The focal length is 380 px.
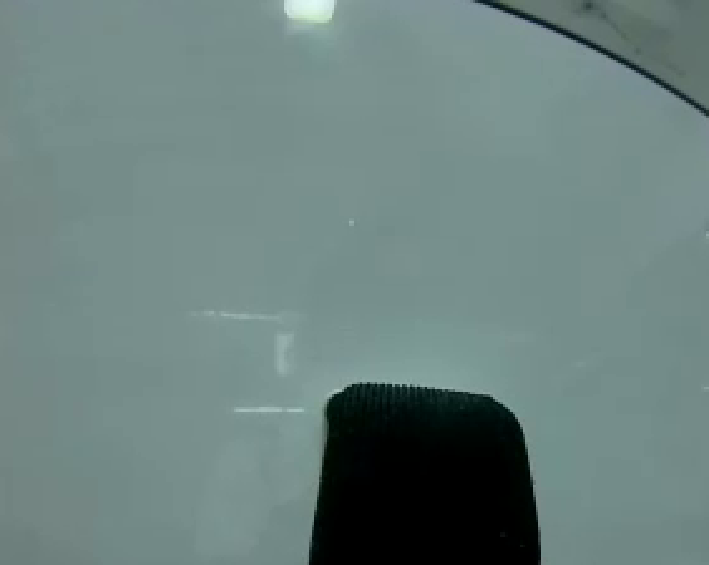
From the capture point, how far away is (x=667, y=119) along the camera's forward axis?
335 mm

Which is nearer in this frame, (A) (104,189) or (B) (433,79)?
(A) (104,189)

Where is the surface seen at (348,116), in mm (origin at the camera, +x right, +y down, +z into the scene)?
(-5, -85, 199)

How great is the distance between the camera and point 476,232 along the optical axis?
0.552 feet

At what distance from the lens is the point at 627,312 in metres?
0.161

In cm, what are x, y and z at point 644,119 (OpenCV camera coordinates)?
(26.4, -17.6, 30.7)

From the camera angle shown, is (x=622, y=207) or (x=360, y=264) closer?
(x=360, y=264)

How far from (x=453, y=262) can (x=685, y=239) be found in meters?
0.190

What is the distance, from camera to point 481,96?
0.238 m

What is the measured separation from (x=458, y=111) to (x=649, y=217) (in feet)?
0.455

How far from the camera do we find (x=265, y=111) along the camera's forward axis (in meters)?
0.193

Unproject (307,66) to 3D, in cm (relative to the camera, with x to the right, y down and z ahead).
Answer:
(-2.9, -12.5, 22.1)

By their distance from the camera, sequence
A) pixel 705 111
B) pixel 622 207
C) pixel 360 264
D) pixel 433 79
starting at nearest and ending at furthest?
pixel 360 264 < pixel 622 207 < pixel 433 79 < pixel 705 111

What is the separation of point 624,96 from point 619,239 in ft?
0.805

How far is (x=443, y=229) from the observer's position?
0.543ft

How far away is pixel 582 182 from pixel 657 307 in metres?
0.088

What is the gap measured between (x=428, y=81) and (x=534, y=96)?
8.6 cm

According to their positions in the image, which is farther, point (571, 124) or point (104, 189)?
point (571, 124)

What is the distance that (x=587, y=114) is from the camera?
0.268 metres

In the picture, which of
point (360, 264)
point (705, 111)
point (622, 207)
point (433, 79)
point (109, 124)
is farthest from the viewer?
point (705, 111)

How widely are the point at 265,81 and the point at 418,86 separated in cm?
8.7

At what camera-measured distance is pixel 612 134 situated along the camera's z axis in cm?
26.0

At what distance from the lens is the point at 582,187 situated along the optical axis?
0.206m
